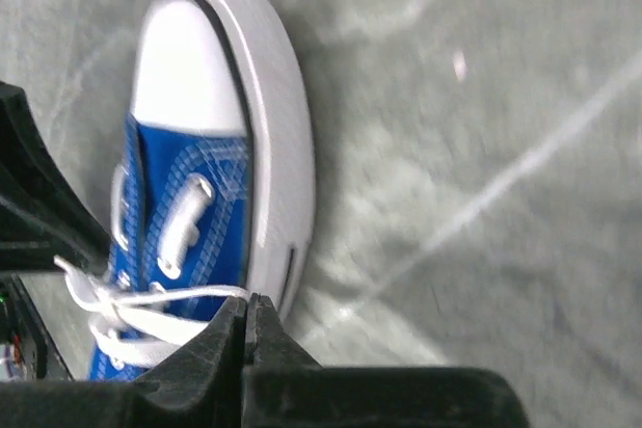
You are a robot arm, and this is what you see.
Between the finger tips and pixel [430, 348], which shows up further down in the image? Pixel [430, 348]
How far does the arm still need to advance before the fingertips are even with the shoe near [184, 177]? 4.2 cm
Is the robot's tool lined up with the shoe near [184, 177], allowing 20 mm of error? No
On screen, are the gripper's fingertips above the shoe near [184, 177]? No
